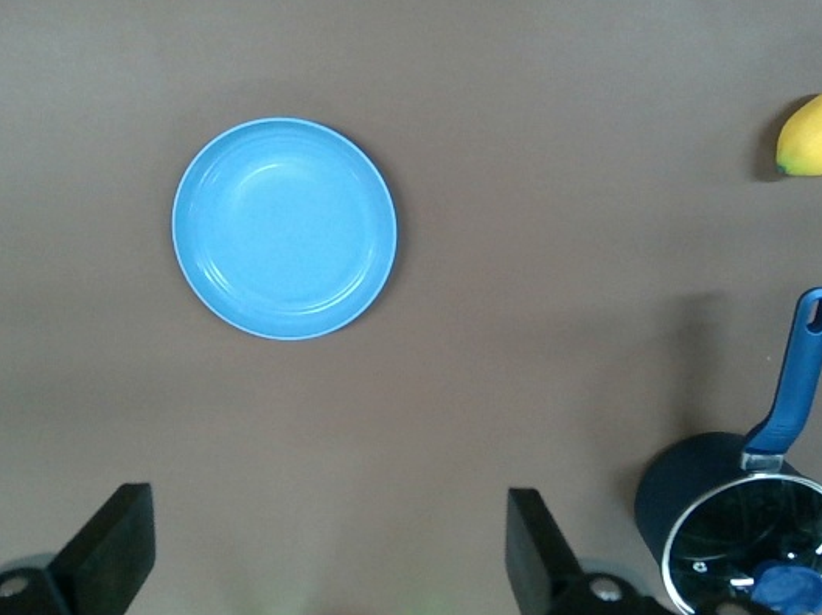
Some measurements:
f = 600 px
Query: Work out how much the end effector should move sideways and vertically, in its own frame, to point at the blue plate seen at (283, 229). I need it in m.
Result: Left: 0.069 meters, then up: 0.064 meters
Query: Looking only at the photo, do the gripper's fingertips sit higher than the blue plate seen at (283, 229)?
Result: No
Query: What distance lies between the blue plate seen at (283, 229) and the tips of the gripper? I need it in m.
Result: Approximately 0.408 meters
